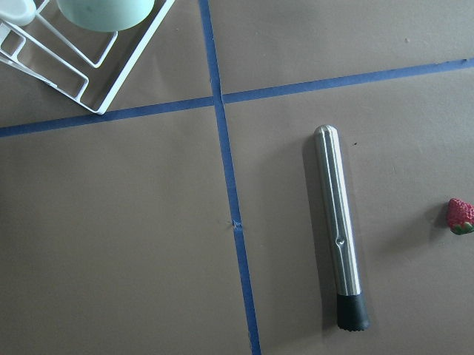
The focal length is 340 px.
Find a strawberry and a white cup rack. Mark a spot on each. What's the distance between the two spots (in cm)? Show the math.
Strawberry: pixel (460, 216), depth ≈ 34.2 cm
White cup rack: pixel (86, 68), depth ≈ 35.5 cm
Gap across the image ≈ 40.8 cm
Depth gap = 35.5 - 34.2 = 1.3 cm
Straight-line distance = √(gap across the image² + depth gap²) = √(40.8² + 1.3²) = 40.8 cm
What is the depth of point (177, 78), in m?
0.359
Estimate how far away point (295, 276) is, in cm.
36.3
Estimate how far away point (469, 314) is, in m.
0.366
